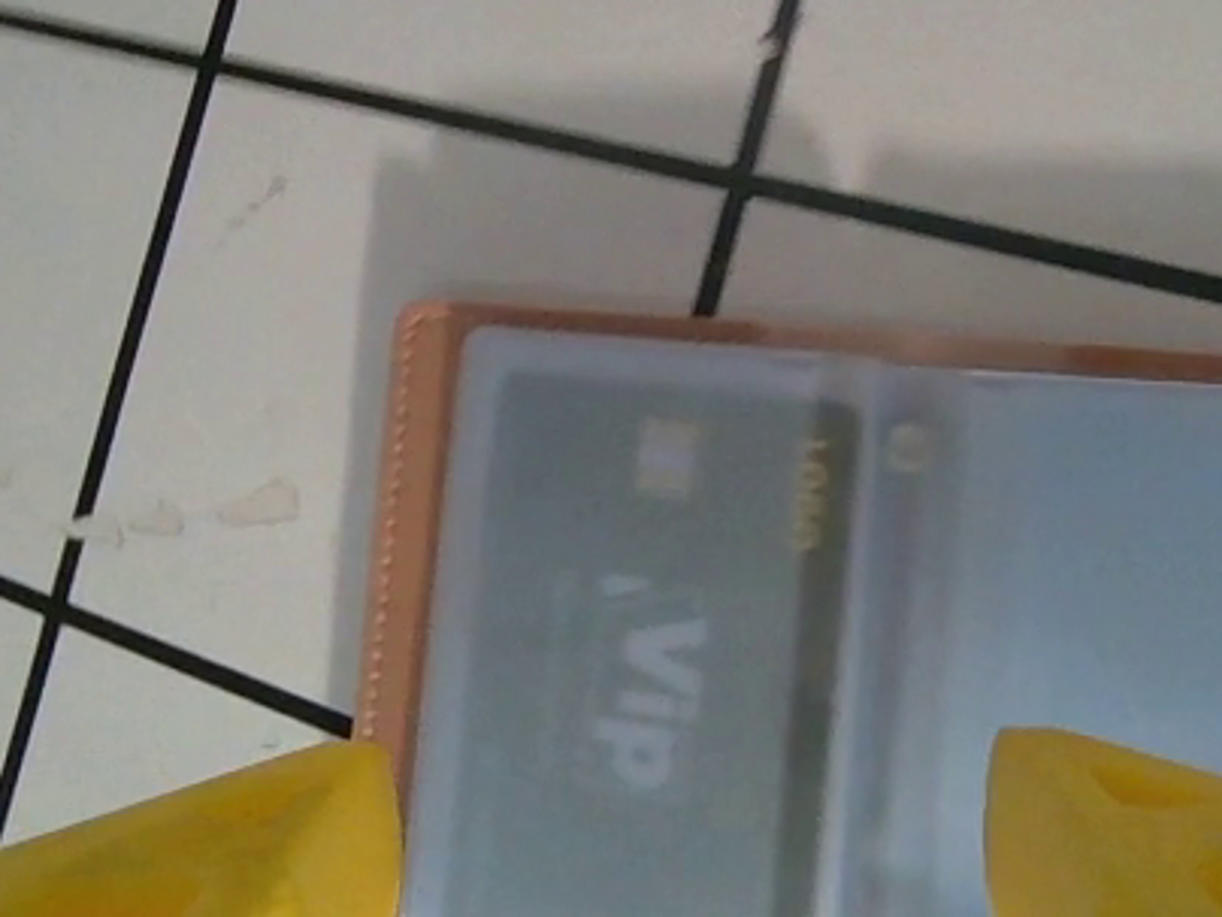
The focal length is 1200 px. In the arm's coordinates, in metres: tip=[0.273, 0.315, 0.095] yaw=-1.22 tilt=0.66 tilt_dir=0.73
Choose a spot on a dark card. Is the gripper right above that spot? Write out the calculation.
Dark card: at (633, 682)
Where the gripper would land: (830, 685)
Gap right in the image ≈ -0.029 m
Gap up in the image ≈ 0.000 m
Image right, in the arm's axes = (cos(yaw), sin(yaw)) = (cos(-1.22), sin(-1.22)) = (0.344, -0.939)
Image up, in the arm's axes = (-sin(yaw), cos(yaw)) = (0.939, 0.344)
Move = gap right · image right + gap up · image up = -0.029 · (0.344, -0.939) + 0.000 · (0.939, 0.344) = (-0.010, 0.027) m
Goal = tip + move = (0.273, 0.315) + (-0.010, 0.027) = (0.263, 0.342) m
Length of the move = √((-0.010)² + 0.027²) = 0.029 m
Lined up (within 0.02 m)? 0.029 ≥ 0.02, so no
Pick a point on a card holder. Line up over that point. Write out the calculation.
Card holder: at (421, 534)
Where the gripper would land: (830, 685)
Gap right in the image ≈ -0.064 m
Gap up in the image ≈ 0.021 m
Image right, in the arm's axes = (cos(yaw), sin(yaw)) = (cos(-1.22), sin(-1.22)) = (0.344, -0.939)
Image up, in the arm's axes = (-sin(yaw), cos(yaw)) = (0.939, 0.344)
Move = gap right · image right + gap up · image up = -0.064 · (0.344, -0.939) + 0.021 · (0.939, 0.344) = (-0.002, 0.067) m
Goal = tip + move = (0.273, 0.315) + (-0.002, 0.067) = (0.271, 0.382) m
Length of the move = √((-0.002)² + 0.067²) = 0.067 m
Lined up already (within 0.02 m)? 0.067 ≥ 0.02, so no
